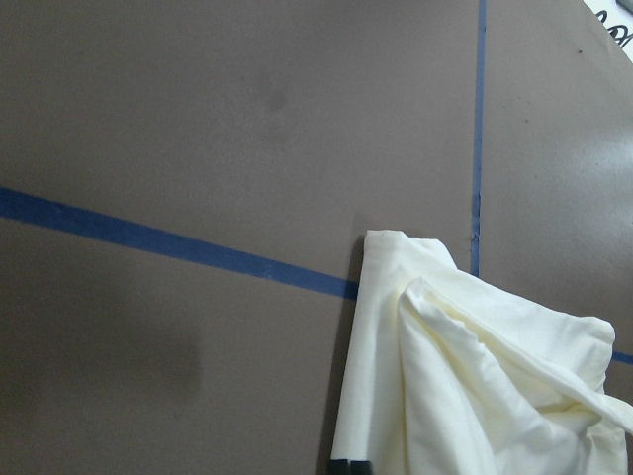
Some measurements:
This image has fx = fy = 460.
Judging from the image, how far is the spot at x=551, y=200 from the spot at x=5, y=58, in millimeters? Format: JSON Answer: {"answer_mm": 481}
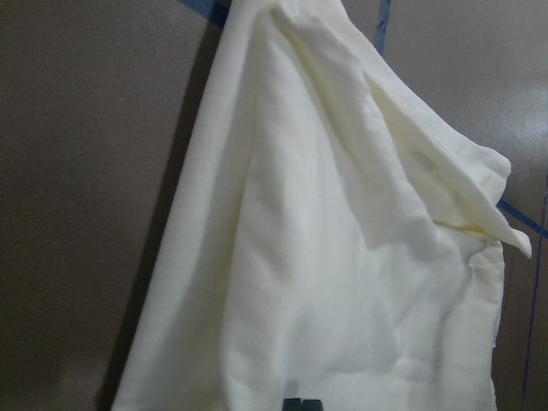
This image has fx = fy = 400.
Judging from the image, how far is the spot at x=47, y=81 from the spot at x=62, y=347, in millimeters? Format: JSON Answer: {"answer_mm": 87}
